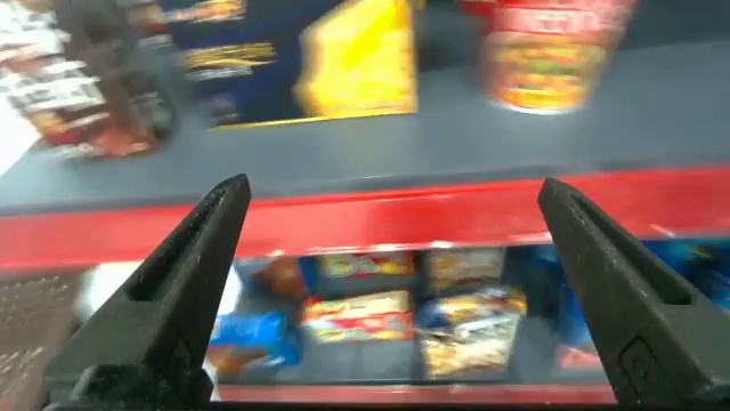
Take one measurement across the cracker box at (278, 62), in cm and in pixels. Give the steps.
Physical span ~ 15.5 cm
Endpoints: (186, 62), (414, 62)
Span in the image = 414 - 186 = 228 px
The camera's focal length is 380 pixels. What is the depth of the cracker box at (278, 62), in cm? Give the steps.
Depth = focal length * physical span / span in the image = 380 * 15.5 / 228 = 25.8 cm
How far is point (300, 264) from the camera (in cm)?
58.8
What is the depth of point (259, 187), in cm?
24.4
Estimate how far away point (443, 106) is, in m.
0.278
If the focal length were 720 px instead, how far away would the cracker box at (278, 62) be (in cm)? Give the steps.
Depth = focal length * physical span / span in the image = 720 * 15.5 / 228 = 48.9 cm
